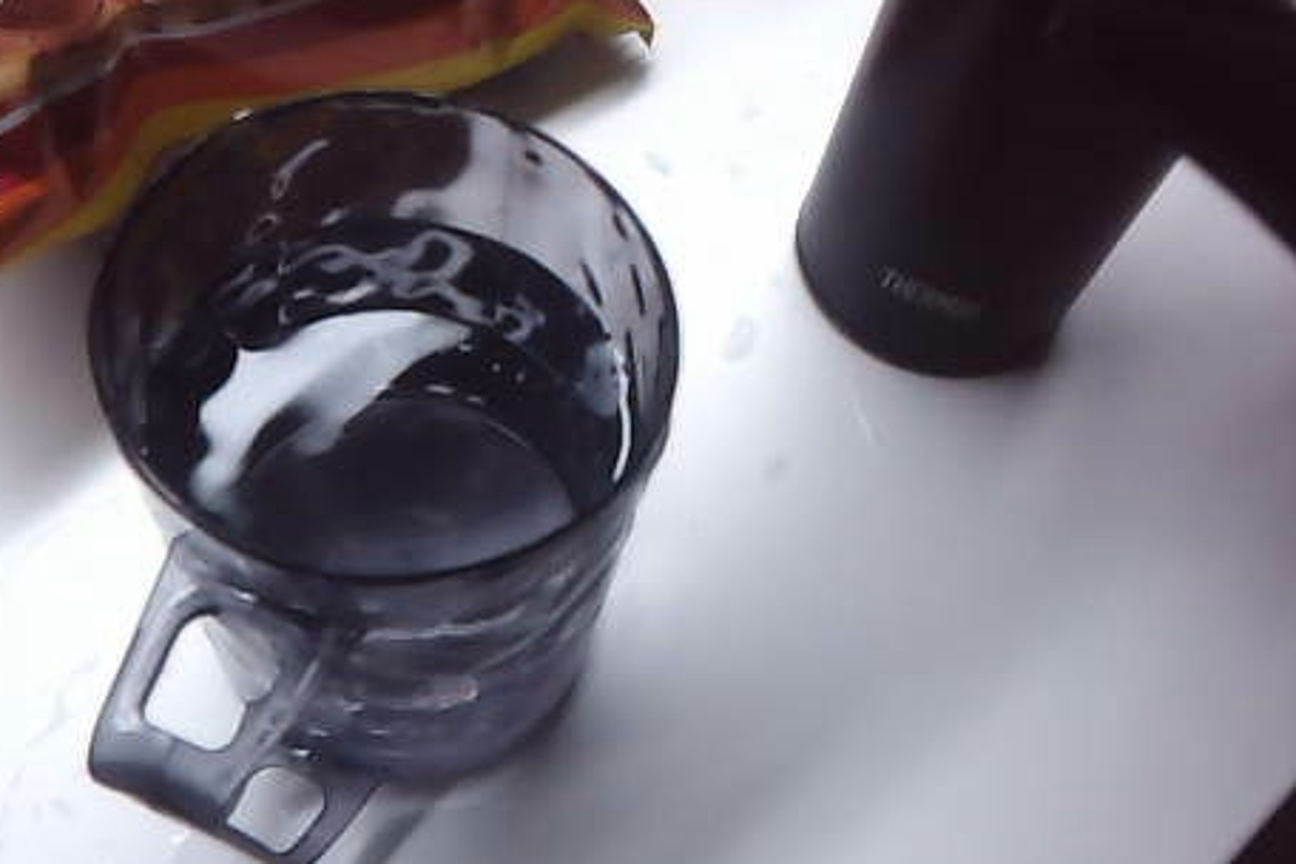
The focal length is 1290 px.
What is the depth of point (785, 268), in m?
0.298
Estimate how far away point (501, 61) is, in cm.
29.6
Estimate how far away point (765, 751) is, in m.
0.250
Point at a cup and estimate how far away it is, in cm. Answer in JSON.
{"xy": [387, 348], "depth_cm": 20.7}
